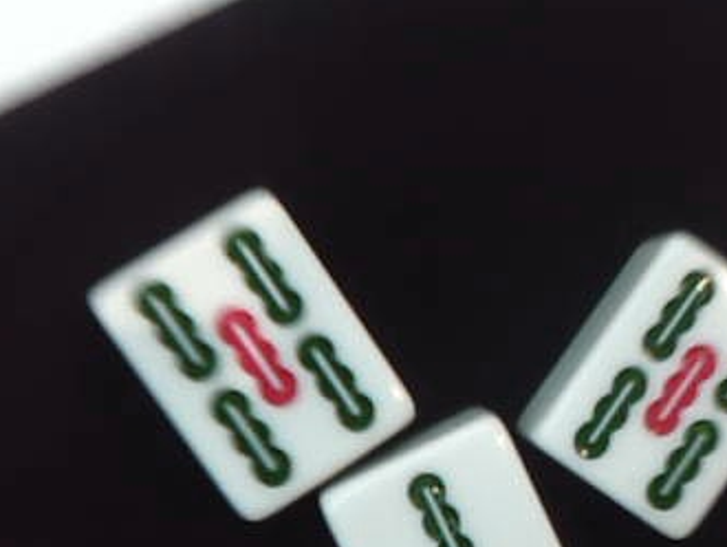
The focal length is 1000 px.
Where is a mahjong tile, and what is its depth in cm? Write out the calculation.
Pixel: (232, 320)
Edge pixels: (172, 236), (334, 472)
Apparent span = √((334 - 172)² + (472 - 236)²) = 286 px
Actual span ≈ 4.4 cm
Distance = focal length · actual span / apparent span = 1000 · 4.4 / 286 = 15.4 cm
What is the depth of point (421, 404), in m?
0.183
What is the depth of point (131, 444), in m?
0.175
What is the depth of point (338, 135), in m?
0.180
